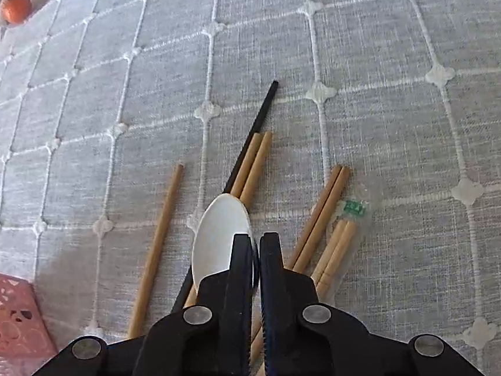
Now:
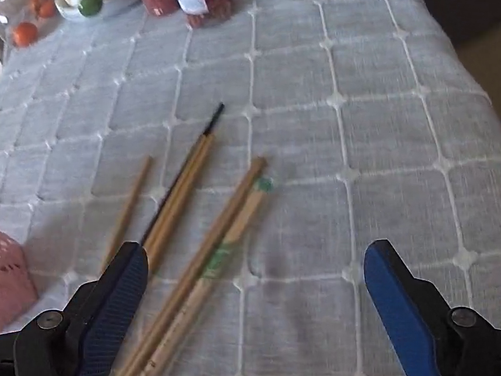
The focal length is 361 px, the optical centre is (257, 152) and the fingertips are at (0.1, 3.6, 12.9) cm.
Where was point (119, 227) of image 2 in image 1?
[148, 269]
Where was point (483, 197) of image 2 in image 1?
out of view
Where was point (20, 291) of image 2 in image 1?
[36, 346]
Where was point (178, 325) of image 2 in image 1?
out of view
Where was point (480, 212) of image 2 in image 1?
out of view
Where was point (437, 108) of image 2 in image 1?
out of view
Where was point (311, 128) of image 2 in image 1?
[409, 119]
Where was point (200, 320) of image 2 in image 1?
out of view
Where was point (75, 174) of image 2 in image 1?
[83, 190]
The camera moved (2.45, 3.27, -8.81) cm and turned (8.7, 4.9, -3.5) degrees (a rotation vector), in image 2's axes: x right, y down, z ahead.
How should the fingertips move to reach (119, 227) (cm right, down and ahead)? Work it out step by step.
In image 1: (148, 269)
Lens distortion: large, but it mostly cancels out here
With the camera's turn undone = (148, 269) rotated by (-8.7, -4.9, 3.5) degrees = (95, 330)
Disparity in y = 330 − 227 = 103 px
Pixels from centre = 330 − 152 = 178 px
Depth = (focal length × move down − pixels from centre × move ahead) / disparity = (361 × 3.27 − 178 × (-8.81)) / 103 = (1180.47 − (-1568.18)) / 103 = 2748.65 / 103 = 26.7 cm
Right of the camera ≈ -11.0 cm
Down from the camera ≈ 6.0 cm
From the fingertips = (right, down, depth) − fingertips = (-11.0, 6.0, 26.7) − (0.1, 3.6, 12.9) = (-11.1, 2.4, 13.8) cm
Between the fingers? no
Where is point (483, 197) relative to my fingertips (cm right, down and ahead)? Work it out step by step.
In image 1: out of view, so can't triangulate
Estimated depth ≈ 20.9 cm
Right of the camera ≈ 15.3 cm
Down from the camera ≈ 3.0 cm
From the fingertips = (right, down, depth) − fingertips = (15.3, 3.0, 20.9) − (0.1, 3.6, 12.9) = (15.2, -0.6, 8.0) cm
Between the fingers? no
